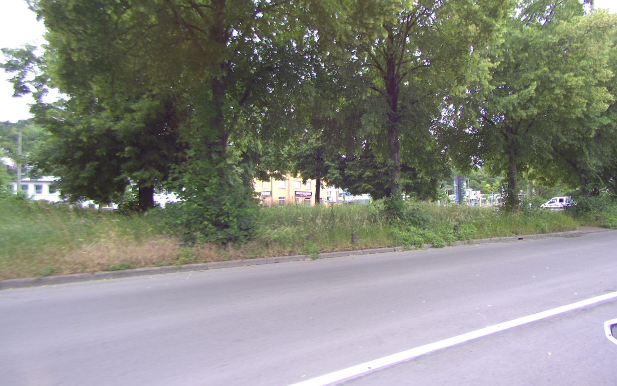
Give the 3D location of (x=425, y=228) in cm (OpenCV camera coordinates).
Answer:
(439, 127, 1188)

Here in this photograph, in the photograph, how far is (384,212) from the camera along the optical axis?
1255 cm

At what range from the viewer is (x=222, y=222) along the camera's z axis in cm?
819

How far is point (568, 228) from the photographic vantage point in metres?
15.4

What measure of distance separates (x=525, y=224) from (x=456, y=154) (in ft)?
19.4

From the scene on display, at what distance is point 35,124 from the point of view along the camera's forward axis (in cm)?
1261

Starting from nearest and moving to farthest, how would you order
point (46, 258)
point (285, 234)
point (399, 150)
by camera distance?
point (46, 258) < point (285, 234) < point (399, 150)

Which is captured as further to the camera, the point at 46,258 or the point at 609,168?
the point at 609,168

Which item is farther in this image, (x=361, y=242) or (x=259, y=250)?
(x=361, y=242)

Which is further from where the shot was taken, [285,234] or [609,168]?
[609,168]

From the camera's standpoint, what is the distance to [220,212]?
8.36 meters

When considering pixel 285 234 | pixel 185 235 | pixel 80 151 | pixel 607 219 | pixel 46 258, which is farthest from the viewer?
pixel 607 219

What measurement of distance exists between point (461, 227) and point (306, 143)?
64.1 ft

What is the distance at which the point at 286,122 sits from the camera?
10106 millimetres

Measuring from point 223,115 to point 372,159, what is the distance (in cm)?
2200

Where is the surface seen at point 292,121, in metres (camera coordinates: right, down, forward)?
(-0.51, -2.17, 10.12)

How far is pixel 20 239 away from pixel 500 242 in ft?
44.3

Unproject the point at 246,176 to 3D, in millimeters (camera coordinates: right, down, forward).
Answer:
(-4714, -1192, 24319)

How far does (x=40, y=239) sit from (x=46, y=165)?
1035 cm

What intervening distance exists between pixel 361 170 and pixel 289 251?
21.3 metres

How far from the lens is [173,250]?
7.16m

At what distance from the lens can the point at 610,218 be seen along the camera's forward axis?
59.8 ft

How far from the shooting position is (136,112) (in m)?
13.0
